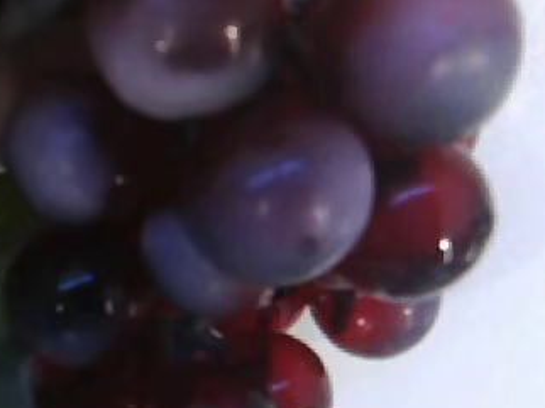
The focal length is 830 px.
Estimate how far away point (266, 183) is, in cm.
7.8
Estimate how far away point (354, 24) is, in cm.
7.6
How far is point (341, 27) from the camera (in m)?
0.077
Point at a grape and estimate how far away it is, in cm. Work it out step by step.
Pixel: (181, 256)
Opposite edges: (141, 233), (238, 310)
Size in the image = sqrt((238 - 141)**2 + (310 - 233)**2) = 124 px
Physical size ~ 1.5 cm
Depth = focal length * physical size / size in the image = 830 * 1.5 / 124 = 10.0 cm
